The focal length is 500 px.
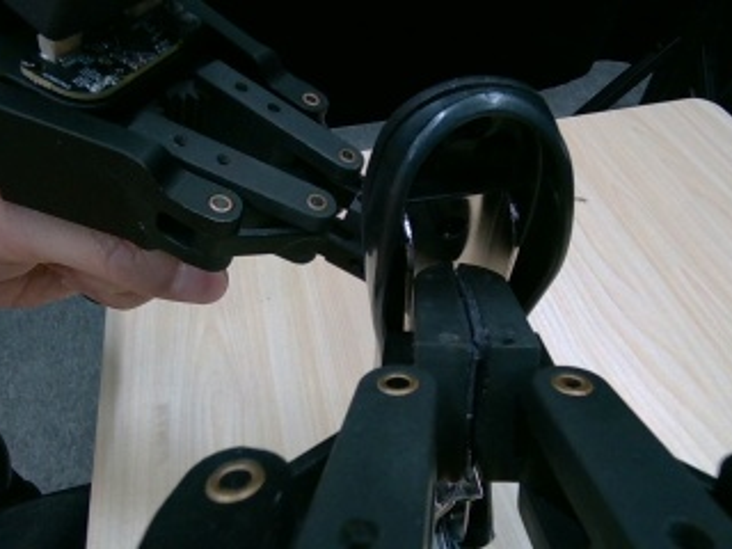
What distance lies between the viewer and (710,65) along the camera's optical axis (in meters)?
1.213

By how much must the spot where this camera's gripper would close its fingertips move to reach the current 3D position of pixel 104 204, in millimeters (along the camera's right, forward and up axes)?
(-81, 13, 23)

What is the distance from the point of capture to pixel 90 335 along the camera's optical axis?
3.590ft

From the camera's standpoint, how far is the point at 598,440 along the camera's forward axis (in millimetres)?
57

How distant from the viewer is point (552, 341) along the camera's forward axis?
0.332m

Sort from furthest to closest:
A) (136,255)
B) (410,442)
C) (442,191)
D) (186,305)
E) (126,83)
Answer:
(186,305)
(136,255)
(126,83)
(442,191)
(410,442)

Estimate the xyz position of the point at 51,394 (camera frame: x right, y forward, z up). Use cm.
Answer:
(-60.7, 102.0, -23.4)

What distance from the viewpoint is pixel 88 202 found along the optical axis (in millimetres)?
125

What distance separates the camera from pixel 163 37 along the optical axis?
0.431 ft

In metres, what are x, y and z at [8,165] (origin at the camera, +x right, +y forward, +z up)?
(-0.080, 0.120, 0.025)

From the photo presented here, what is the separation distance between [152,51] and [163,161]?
0.104 feet

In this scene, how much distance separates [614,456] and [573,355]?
0.295 m

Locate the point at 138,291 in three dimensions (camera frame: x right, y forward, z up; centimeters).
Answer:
(-6.9, 15.9, -0.5)

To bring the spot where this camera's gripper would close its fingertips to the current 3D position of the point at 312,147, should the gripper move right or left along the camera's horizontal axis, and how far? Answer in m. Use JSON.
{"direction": "left", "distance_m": 0.033}

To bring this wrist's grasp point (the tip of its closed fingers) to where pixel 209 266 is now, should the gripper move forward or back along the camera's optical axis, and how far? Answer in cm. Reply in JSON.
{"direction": "forward", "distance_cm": 2.2}

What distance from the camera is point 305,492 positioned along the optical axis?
0.065 meters

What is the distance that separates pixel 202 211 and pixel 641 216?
0.393 metres

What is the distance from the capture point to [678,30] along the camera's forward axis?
4.010ft

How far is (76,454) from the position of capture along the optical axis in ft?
3.097

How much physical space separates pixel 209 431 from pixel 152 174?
232mm

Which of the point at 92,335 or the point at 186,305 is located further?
the point at 92,335

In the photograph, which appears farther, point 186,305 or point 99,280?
point 186,305

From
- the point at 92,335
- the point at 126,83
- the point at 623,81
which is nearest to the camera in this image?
the point at 126,83

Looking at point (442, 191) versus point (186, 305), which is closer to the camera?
point (442, 191)

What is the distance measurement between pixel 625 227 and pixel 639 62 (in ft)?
3.625

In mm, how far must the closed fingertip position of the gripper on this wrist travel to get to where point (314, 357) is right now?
235

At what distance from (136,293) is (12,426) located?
1.033 meters
